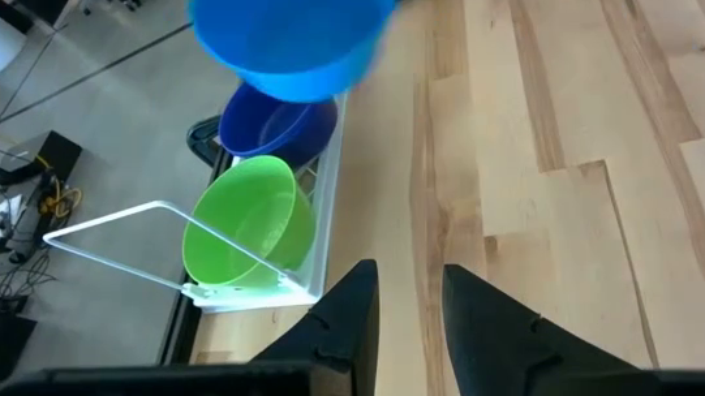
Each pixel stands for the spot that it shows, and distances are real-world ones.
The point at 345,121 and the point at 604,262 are 0.274 meters apart.
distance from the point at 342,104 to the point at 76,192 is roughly 2.862 meters
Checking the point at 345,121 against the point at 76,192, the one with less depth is the point at 345,121.
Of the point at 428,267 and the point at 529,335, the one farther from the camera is the point at 428,267.
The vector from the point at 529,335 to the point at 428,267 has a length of 0.246 meters.
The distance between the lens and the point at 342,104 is 0.447 meters.
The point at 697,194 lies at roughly 0.241 meters from the camera.
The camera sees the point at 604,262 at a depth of 0.250 meters.
